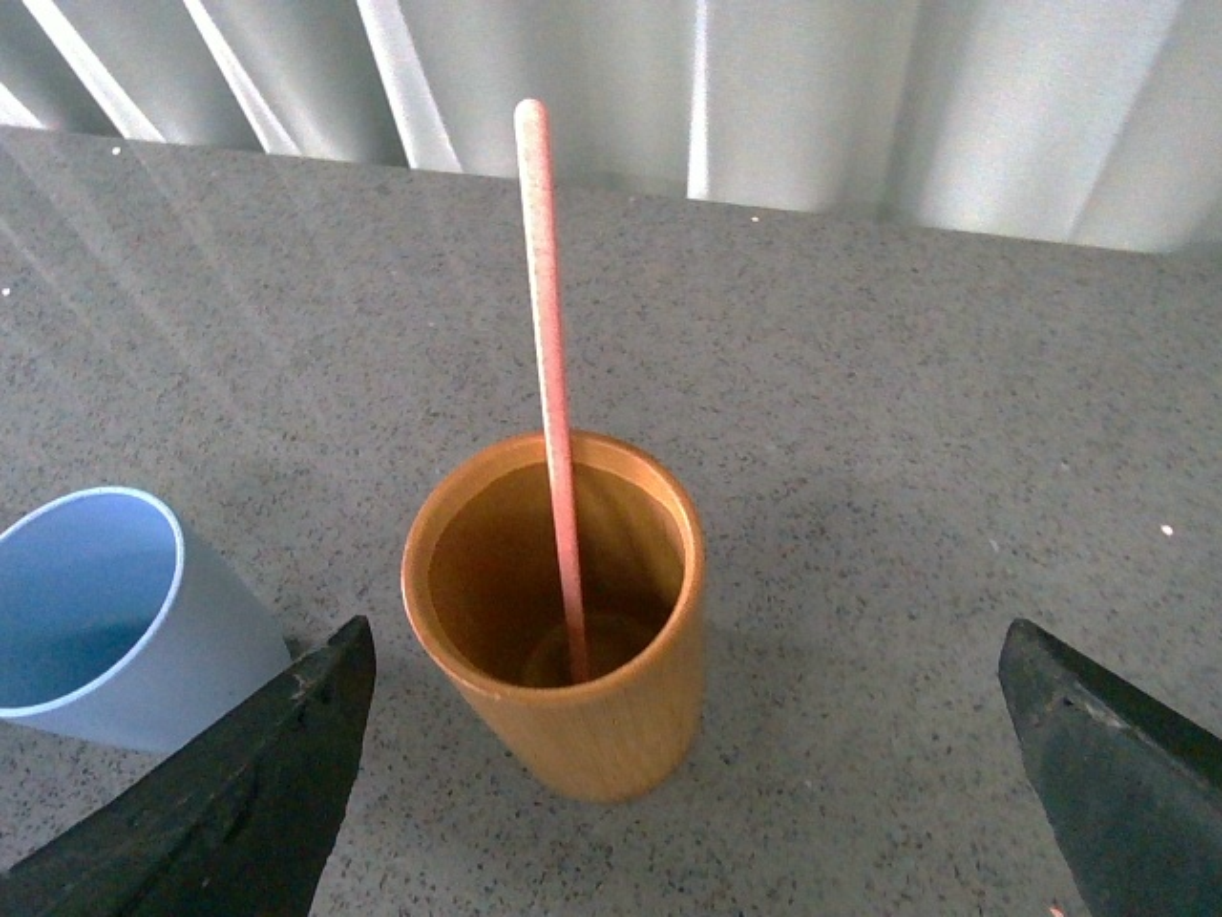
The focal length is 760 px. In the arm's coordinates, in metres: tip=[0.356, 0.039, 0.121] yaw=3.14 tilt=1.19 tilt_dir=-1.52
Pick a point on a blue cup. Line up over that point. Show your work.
Blue cup: at (107, 631)
Going straight down, the gripper lands at: (704, 900)
Offset right in the picture ≈ -0.227 m
Offset up in the picture ≈ 0.086 m
Picture right, in the arm's axes = (cos(yaw), sin(yaw)) = (cos(3.14), sin(3.14)) = (-1.000, 0.002)
Picture up, in the arm's axes = (-sin(yaw), cos(yaw)) = (-0.002, -1.000)
Move = offset right × picture right + offset up × picture up = -0.227 × (-1.000, 0.002) + 0.086 × (-0.002, -1.000) = (0.227, -0.086) m
Goal = tip + move = (0.356, 0.039) + (0.227, -0.086) = (0.583, -0.047) m
Length of the move = √(0.227² + (-0.086)²) = 0.243 m
Lined up before the move (within 0.02 m)? 0.243 ≥ 0.02, so no
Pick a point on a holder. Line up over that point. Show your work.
Holder: at (573, 736)
Going straight down, the gripper lands at: (704, 900)
Offset right in the picture ≈ -0.031 m
Offset up in the picture ≈ 0.024 m
Picture right, in the arm's axes = (cos(yaw), sin(yaw)) = (cos(3.14), sin(3.14)) = (-1.000, 0.002)
Picture up, in the arm's axes = (-sin(yaw), cos(yaw)) = (-0.002, -1.000)
Move = offset right × picture right + offset up × picture up = -0.031 × (-1.000, 0.002) + 0.024 × (-0.002, -1.000) = (0.031, -0.024) m
Goal = tip + move = (0.356, 0.039) + (0.031, -0.024) = (0.387, 0.015) m
Length of the move = √(0.031² + (-0.024)²) = 0.039 m
Lined up before the move (within 0.02 m)? 0.039 ≥ 0.02, so no
